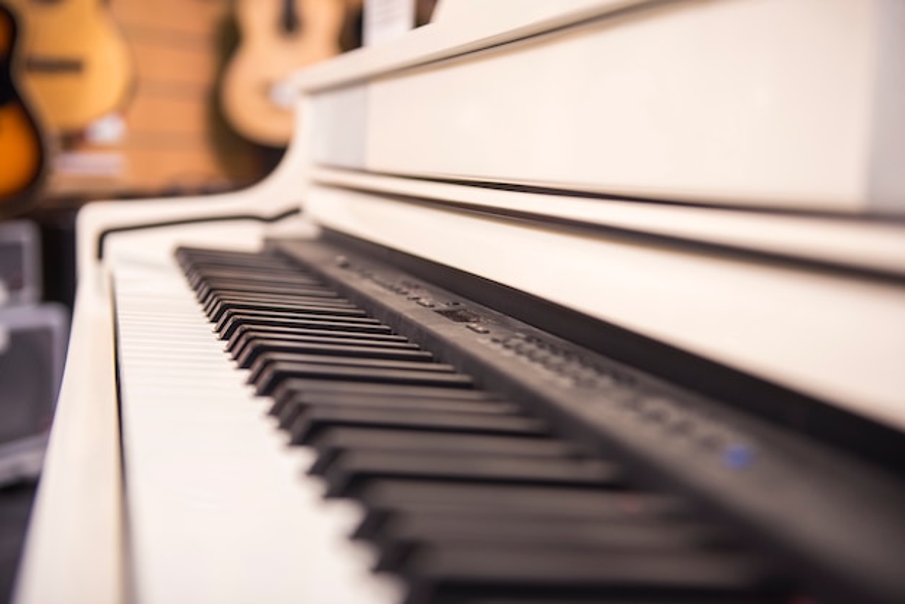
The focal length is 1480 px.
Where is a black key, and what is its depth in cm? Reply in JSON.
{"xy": [535, 533], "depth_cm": 37.7}
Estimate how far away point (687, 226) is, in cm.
48.7
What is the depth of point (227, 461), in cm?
46.3
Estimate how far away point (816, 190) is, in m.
0.430
